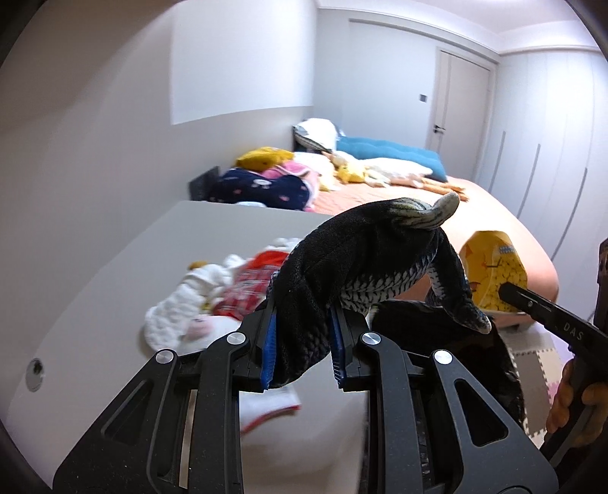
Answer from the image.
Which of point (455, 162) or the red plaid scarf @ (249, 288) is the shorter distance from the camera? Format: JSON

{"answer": "red plaid scarf @ (249, 288)"}

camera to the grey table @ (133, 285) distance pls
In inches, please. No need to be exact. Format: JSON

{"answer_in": 12}

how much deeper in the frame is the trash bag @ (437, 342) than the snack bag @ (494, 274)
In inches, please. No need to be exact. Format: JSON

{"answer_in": 11}

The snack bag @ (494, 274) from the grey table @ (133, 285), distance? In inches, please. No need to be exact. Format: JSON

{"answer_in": 20}

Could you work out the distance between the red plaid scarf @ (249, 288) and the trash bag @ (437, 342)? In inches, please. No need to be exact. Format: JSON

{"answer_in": 17}

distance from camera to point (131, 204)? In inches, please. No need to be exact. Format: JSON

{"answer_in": 16}

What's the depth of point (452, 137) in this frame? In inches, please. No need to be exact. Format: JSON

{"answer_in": 99}

